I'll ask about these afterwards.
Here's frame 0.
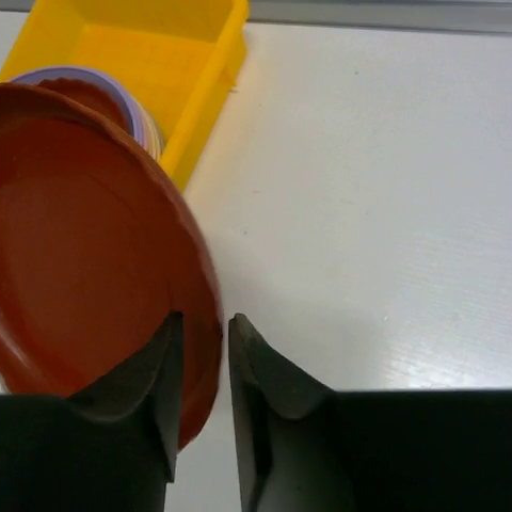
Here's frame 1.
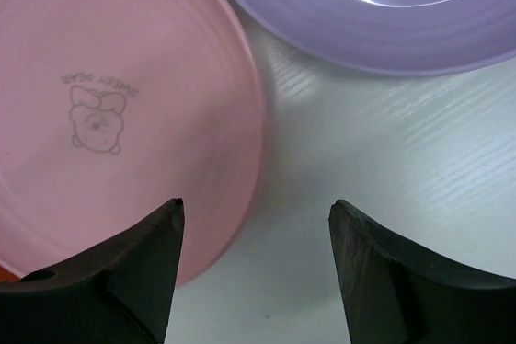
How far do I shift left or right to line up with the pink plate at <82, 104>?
3.9 inches to the left.
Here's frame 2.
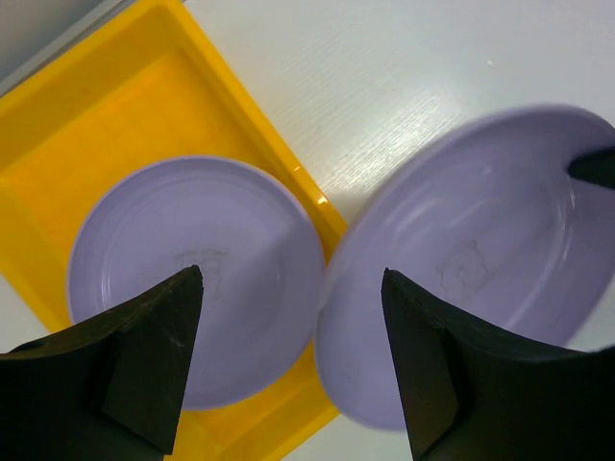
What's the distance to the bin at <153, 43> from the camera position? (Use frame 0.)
About 18.1 inches.
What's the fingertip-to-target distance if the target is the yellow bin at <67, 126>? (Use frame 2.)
About 12.8 inches.
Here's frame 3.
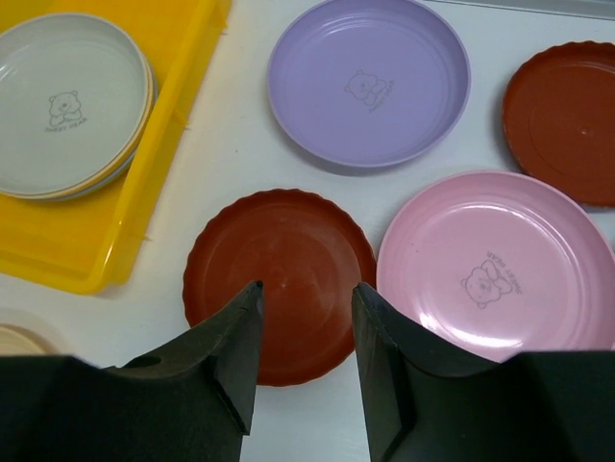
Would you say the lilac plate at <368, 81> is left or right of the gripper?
Right.
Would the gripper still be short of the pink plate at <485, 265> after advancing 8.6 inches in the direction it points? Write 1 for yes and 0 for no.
0
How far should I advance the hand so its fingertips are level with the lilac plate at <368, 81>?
About 11.7 inches.
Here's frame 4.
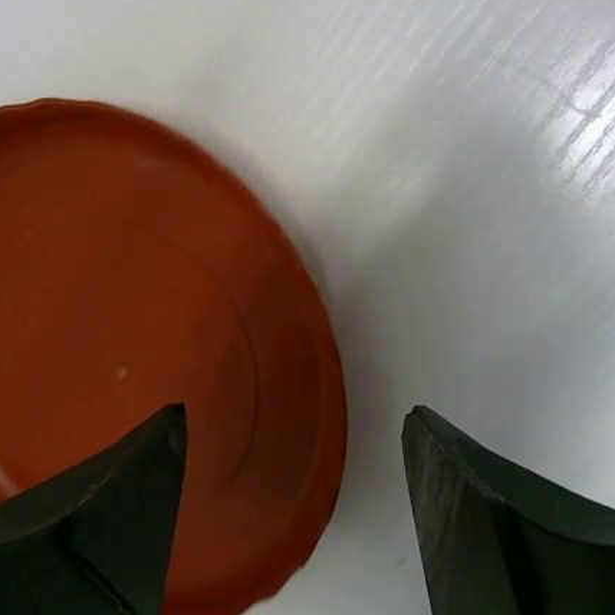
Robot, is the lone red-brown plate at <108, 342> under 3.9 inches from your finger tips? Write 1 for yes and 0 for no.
1
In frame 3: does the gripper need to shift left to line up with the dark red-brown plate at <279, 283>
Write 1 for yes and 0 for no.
1
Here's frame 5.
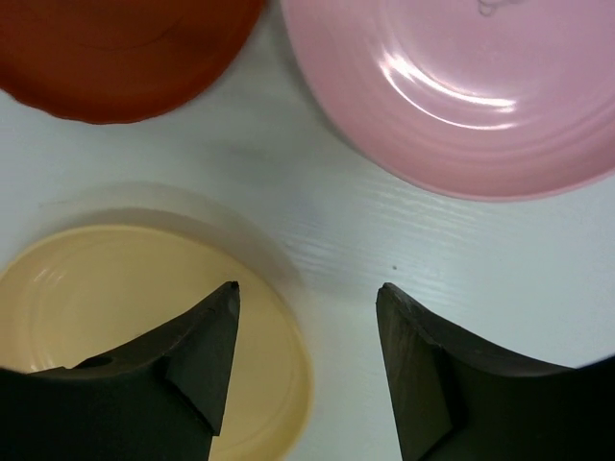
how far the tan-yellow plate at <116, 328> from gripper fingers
About 6.1 inches.
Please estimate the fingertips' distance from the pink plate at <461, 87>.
About 4.8 inches.
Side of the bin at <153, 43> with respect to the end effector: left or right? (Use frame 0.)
Left.
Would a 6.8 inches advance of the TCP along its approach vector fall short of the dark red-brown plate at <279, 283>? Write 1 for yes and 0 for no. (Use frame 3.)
0
